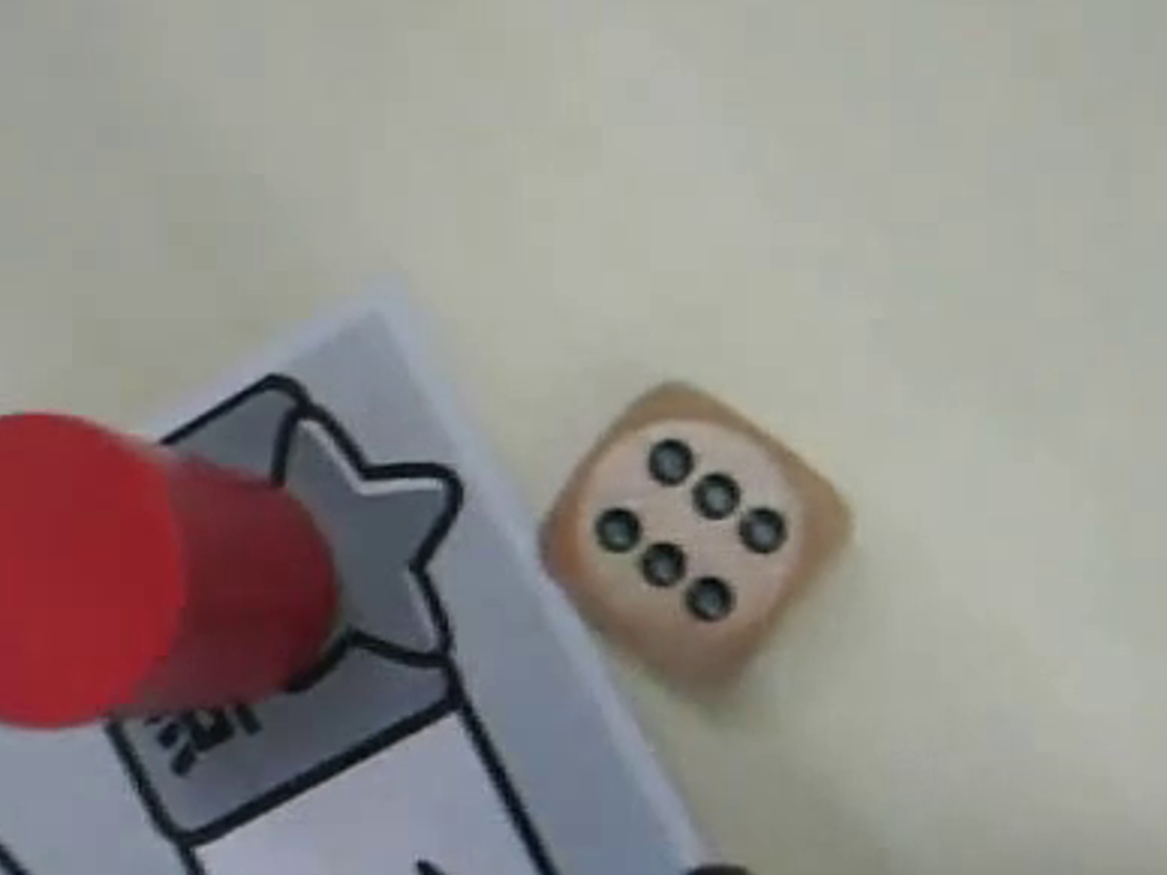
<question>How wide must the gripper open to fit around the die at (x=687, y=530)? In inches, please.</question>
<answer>1.1 inches</answer>
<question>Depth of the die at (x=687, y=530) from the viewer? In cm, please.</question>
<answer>17.0 centimetres</answer>
